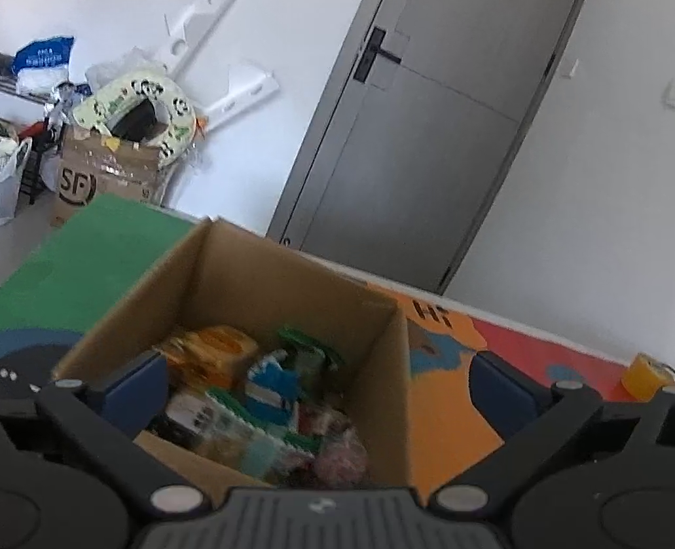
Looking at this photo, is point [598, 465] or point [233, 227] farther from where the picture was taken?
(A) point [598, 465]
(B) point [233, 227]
B
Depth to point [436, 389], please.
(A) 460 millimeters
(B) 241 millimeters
A
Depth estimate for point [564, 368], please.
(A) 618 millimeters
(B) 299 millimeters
A
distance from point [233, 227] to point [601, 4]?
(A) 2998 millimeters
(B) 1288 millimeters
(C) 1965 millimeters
C
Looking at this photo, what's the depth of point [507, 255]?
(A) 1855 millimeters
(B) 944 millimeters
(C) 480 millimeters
A
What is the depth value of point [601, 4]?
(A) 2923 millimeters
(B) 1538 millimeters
B
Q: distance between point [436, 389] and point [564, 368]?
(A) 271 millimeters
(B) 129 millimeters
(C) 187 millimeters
A
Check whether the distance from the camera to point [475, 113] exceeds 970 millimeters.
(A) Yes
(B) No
A
